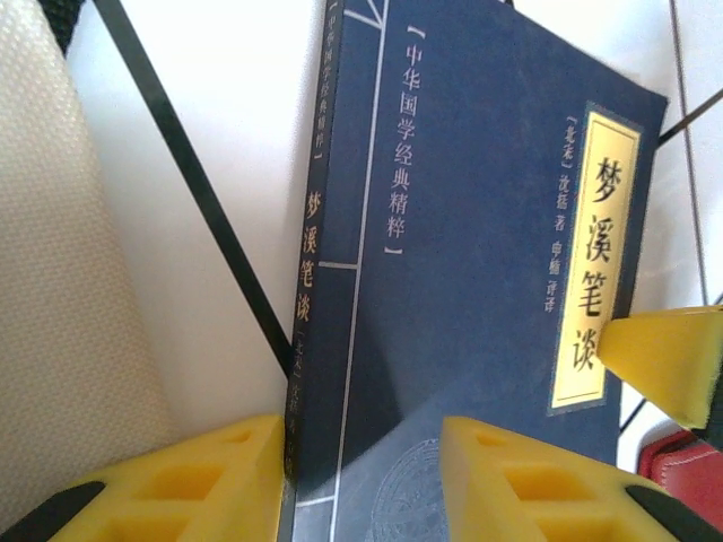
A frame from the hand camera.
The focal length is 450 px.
[INFO] pixel (487, 413) depth from viewpoint: 11.9 cm.
[INFO] pixel (46, 180) depth (from camera): 6.2 cm.
[INFO] pixel (633, 379) vs pixel (403, 513) closest: Pixel (403, 513).
[INFO] Euclidean pixel (633, 379)–pixel (173, 293): 13.4 cm.
[INFO] estimated depth of pixel (173, 293): 8.0 cm.
[INFO] real distance pixel (487, 413) to pixel (403, 513): 3.4 cm.
[INFO] pixel (383, 465) z-depth: 9.7 cm.
